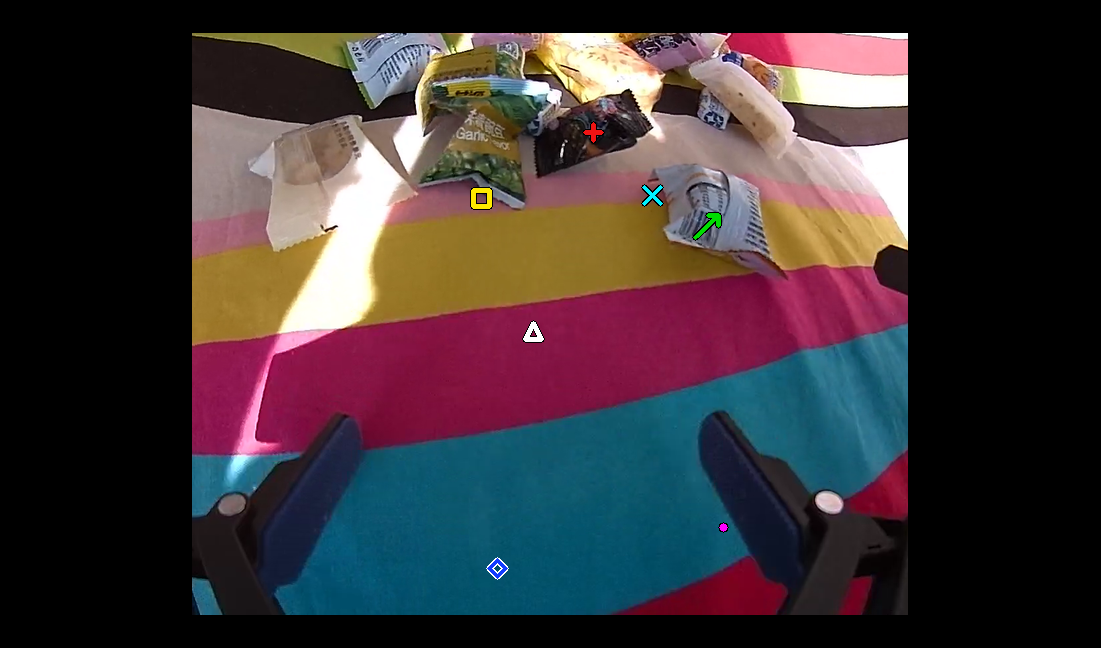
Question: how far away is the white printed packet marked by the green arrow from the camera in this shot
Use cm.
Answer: 15.6 centimetres

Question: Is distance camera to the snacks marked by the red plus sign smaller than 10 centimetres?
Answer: no

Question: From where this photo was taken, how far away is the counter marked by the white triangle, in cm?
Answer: 14.0 centimetres

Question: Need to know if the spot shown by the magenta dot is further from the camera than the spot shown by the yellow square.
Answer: no

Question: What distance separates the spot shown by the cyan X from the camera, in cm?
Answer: 18.6 centimetres

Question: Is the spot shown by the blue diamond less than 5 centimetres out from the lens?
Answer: no

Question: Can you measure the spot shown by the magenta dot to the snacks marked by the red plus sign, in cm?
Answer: 16.7 centimetres

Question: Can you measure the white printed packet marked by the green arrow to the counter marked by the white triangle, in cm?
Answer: 9.1 centimetres

